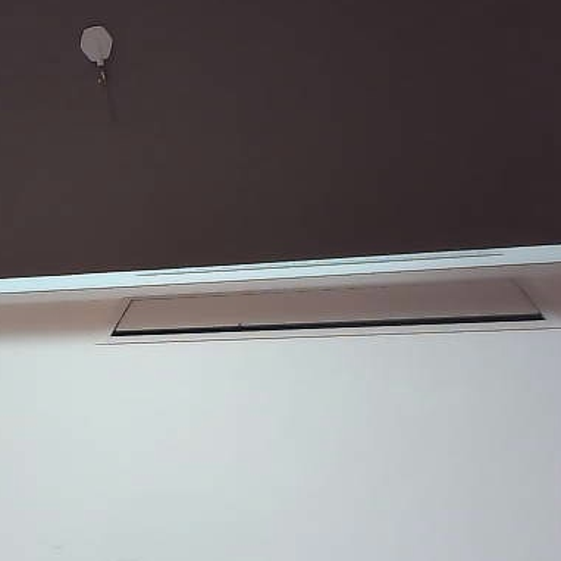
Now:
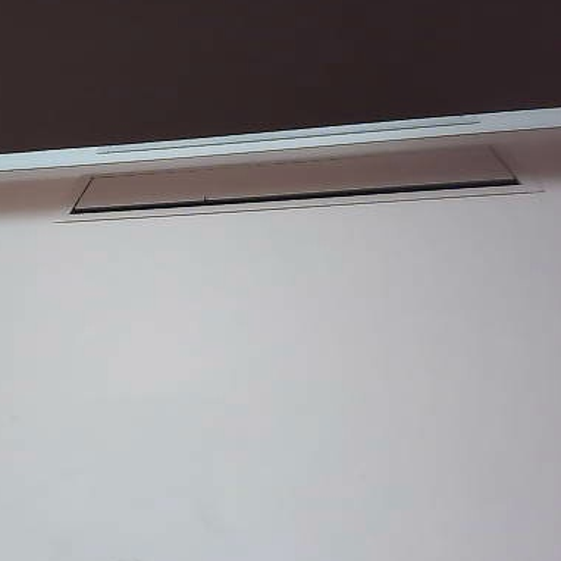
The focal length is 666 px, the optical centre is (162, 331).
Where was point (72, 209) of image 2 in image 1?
[113, 331]
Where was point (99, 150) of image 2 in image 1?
[137, 273]
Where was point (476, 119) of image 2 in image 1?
[497, 252]
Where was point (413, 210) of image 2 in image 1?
[440, 342]
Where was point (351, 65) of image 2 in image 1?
[376, 203]
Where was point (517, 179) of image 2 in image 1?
[542, 314]
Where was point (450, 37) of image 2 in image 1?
[469, 180]
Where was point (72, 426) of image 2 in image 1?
[114, 555]
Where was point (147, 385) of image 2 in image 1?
[186, 514]
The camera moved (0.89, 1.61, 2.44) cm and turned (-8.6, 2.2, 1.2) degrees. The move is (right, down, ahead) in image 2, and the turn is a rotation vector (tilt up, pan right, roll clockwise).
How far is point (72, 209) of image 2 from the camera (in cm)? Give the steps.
Same point in image 1: (113, 331)
Lens distortion: small
Corrected for the turn = (113, 331) rotated by (8.6, -2.2, -1.2) degrees = (85, 231)
Disparity in y = 231 - 209 = 22 px
Pixels from centre = 231 - 331 = -100 px
Depth = (focal length × move down - pixels from centre × move ahead) / disparity = (666 × 1.61 - (-100) × 2.44) / 22 = (1072.26 - (-244)) / 22 = 1316.26 / 22 = 59.8 cm
